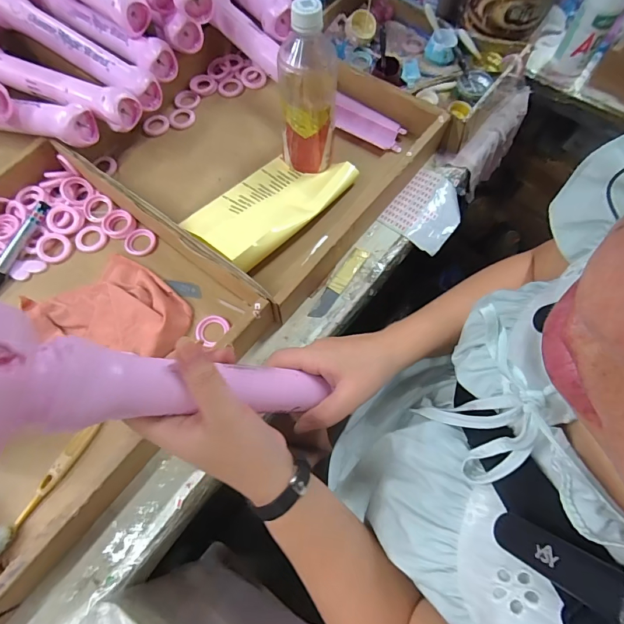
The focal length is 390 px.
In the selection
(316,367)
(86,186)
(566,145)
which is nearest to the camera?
(316,367)

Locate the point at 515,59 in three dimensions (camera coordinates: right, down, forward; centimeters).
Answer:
(27.8, -34.5, 53.8)

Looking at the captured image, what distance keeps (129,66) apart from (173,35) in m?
0.08

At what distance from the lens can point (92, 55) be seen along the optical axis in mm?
496

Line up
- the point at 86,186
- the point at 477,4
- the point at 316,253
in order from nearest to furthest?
the point at 316,253
the point at 86,186
the point at 477,4

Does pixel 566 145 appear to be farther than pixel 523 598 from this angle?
Yes

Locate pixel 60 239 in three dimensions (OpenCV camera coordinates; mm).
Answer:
(-309, -89, 483)

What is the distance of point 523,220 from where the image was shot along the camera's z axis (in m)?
0.90

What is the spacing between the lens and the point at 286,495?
27.0 centimetres

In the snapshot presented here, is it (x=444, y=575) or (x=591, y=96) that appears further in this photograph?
(x=591, y=96)

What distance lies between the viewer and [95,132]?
491mm

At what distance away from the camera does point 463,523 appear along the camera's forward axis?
242 millimetres

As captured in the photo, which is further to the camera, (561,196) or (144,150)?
(144,150)

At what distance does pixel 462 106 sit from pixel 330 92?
20.8cm

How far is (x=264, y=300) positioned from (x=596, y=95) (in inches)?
23.53

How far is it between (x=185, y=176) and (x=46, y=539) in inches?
16.50

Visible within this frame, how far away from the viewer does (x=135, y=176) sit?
1.732 ft

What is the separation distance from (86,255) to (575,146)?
3.133ft

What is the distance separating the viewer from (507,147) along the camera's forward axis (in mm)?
660

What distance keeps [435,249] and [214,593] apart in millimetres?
511

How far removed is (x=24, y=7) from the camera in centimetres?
51.3

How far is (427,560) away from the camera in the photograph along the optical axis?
254 millimetres

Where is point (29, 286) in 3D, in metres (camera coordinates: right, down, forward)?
(-0.338, -0.030, 0.470)
